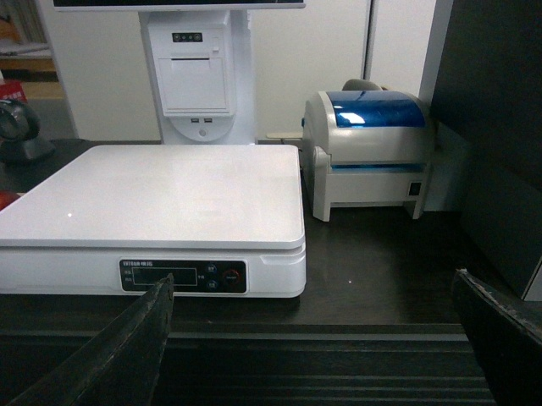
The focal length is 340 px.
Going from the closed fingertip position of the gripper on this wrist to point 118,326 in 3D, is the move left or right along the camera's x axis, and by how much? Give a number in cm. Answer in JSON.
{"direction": "left", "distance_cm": 4.6}

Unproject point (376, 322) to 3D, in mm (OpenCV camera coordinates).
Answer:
(106, 122, 366)

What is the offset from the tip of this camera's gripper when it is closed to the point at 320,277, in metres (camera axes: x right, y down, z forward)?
(0.044, 0.061, 0.327)

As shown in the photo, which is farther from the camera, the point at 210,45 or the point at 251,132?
the point at 251,132

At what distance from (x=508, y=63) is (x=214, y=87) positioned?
16.46 inches

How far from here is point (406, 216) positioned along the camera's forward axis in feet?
1.804

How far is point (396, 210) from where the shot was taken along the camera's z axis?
22.27 inches

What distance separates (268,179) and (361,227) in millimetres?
165

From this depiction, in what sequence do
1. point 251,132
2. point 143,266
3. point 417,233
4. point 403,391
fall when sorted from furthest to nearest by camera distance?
1. point 251,132
2. point 417,233
3. point 403,391
4. point 143,266

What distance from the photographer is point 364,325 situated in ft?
1.194

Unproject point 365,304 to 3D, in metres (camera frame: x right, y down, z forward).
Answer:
(0.100, 0.108, 0.390)

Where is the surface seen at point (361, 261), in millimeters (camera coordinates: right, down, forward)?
(111, 69, 456)

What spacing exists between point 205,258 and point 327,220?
0.805 ft

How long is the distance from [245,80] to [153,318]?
0.575m

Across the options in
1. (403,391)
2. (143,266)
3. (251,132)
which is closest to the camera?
(143,266)

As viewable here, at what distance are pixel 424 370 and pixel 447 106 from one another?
0.331 metres

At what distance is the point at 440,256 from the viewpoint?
18.23 inches

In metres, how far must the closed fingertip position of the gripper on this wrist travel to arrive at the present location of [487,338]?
0.047

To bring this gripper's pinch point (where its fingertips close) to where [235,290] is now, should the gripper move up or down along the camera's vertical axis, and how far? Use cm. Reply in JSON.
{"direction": "down", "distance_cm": 6.2}

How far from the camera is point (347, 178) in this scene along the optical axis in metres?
0.497

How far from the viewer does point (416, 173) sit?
49.5cm

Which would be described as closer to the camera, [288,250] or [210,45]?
[288,250]

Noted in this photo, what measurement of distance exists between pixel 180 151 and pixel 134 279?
0.270m

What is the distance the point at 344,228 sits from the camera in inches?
20.57

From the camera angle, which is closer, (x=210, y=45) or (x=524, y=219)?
(x=524, y=219)

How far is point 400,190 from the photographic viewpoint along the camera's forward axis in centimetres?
51.2

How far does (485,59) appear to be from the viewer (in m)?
0.354
